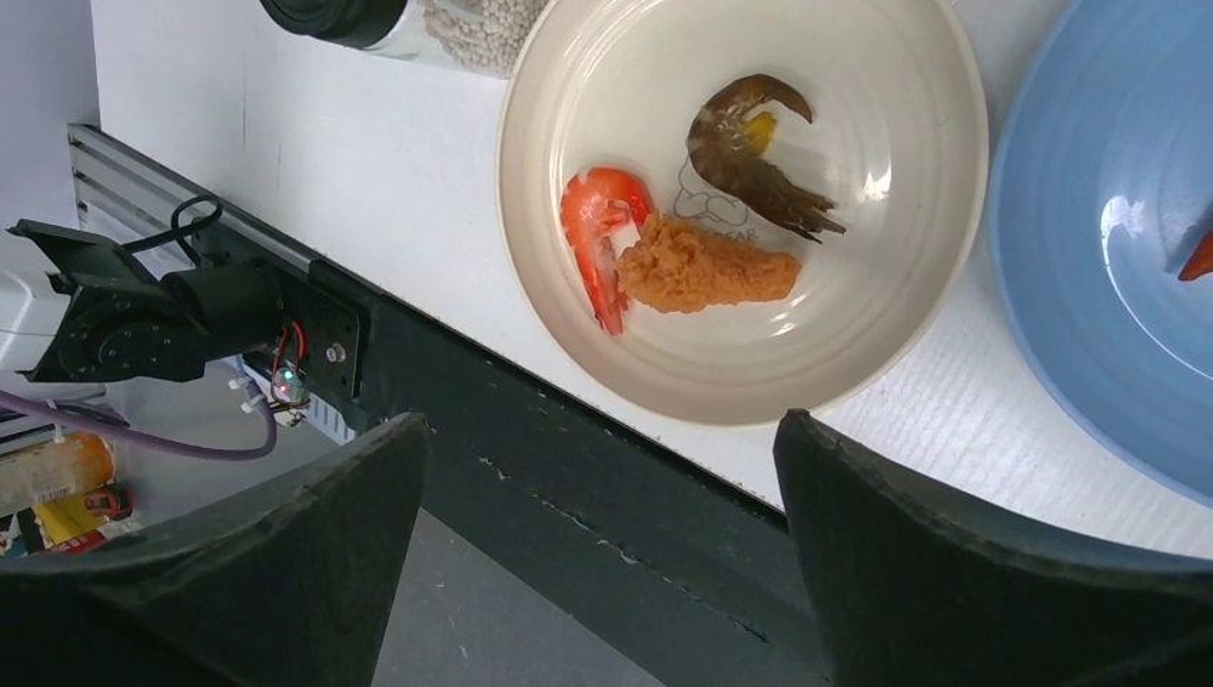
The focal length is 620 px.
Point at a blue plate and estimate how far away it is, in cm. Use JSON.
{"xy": [1100, 182], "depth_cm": 19.2}
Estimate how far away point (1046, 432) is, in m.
0.222
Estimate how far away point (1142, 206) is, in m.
0.190
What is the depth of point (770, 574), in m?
0.297
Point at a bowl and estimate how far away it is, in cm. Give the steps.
Position in the image: (625, 60)
Edges: (499, 212), (980, 212)
Apparent size = 980 − 499 = 481 px
Actual size ≈ 19.6 cm
Distance from the camera = focal length × actual size ÷ apparent size = 620 × 19.6 ÷ 481 = 25.3 cm
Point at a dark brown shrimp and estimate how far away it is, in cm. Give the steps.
Position in the image: (725, 139)
Edges: (736, 81), (775, 224)
Apparent size = √((775 − 736)² + (224 − 81)²) = 148 px
Actual size ≈ 5.8 cm
Distance from the camera = focal length × actual size ÷ apparent size = 620 × 5.8 ÷ 148 = 24.3 cm
